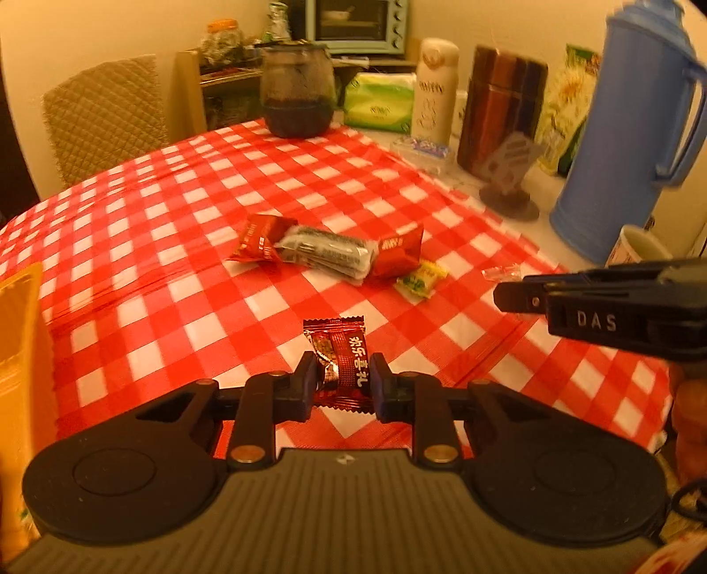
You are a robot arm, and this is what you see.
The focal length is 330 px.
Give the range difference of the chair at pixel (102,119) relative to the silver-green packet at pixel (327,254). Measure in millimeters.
493 mm more distance.
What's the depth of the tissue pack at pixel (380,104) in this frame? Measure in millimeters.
Depth: 542 mm.
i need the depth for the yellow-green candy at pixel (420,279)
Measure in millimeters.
The yellow-green candy at pixel (420,279) sits about 268 mm away.
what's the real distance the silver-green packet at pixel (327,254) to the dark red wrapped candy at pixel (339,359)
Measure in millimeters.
Estimated: 139 mm.
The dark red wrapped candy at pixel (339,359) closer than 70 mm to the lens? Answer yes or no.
No
